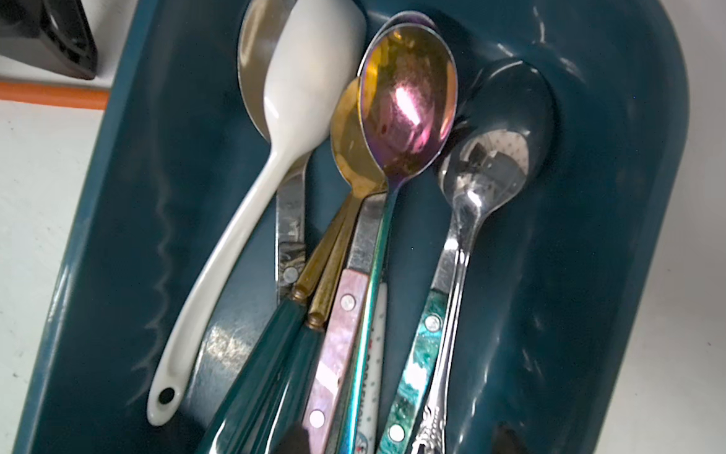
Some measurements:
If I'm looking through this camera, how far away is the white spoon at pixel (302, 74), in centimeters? 15.8 centimeters
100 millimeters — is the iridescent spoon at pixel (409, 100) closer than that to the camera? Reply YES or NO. NO
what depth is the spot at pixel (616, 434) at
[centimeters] 18.8 centimeters
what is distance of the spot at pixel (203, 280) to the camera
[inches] 7.2 inches
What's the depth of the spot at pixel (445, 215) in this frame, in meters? 0.184 meters
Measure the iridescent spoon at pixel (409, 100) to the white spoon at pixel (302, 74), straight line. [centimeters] 4.2 centimeters
